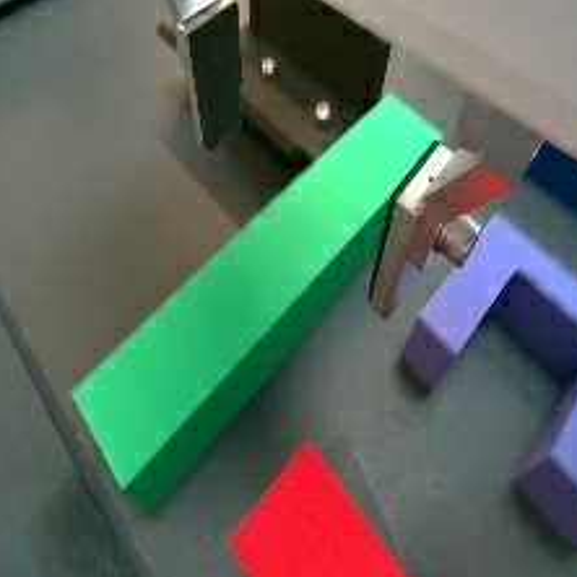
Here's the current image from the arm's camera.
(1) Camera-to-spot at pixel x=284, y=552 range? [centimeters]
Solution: 10.5
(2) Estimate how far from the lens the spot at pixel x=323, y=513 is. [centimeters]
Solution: 11.0
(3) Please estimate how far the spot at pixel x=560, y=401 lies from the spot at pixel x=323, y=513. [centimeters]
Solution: 14.4
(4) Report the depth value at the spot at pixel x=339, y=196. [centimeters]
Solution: 19.9
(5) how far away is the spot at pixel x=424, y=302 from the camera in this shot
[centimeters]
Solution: 21.9
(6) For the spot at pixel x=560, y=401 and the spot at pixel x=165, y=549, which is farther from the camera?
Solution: spot at pixel x=560, y=401
